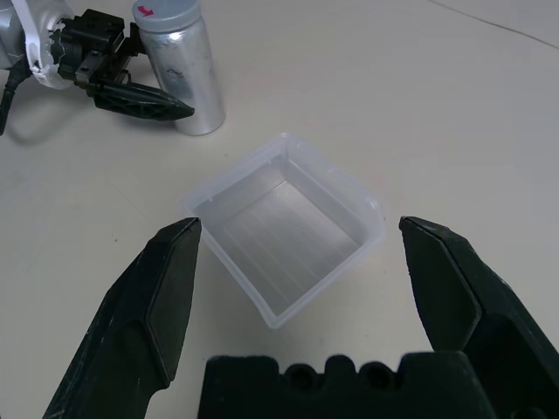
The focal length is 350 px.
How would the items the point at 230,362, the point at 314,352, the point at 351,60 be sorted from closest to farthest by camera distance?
the point at 230,362 < the point at 314,352 < the point at 351,60

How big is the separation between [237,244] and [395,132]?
19.9cm

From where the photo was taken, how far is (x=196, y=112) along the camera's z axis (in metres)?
0.338

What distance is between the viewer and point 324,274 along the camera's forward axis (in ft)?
0.827

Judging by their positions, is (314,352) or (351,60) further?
(351,60)

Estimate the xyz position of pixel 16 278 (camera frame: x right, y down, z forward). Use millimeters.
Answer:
(-213, 57, 282)

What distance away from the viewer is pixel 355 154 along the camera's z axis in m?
0.331

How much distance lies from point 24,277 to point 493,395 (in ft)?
1.076

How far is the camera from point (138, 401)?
80 mm

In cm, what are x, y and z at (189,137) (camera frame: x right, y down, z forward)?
(-9.1, -7.7, 37.1)

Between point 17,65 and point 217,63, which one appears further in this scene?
point 217,63

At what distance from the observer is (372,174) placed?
0.313 meters

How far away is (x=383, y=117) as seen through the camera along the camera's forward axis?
14.28 inches

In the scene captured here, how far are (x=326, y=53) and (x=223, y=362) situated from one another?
0.455 m

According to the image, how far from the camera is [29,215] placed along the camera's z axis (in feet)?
1.059

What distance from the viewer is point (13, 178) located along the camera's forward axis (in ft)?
1.169

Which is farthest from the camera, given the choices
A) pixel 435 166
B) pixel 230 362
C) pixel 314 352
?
pixel 435 166

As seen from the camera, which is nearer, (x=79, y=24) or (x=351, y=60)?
(x=79, y=24)

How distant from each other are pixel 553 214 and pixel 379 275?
0.154m

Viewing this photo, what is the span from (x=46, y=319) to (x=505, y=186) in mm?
388

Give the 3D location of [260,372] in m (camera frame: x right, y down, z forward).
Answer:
(-0.002, 0.029, 0.061)

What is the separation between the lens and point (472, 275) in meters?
0.085

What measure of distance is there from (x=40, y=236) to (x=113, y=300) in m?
0.285
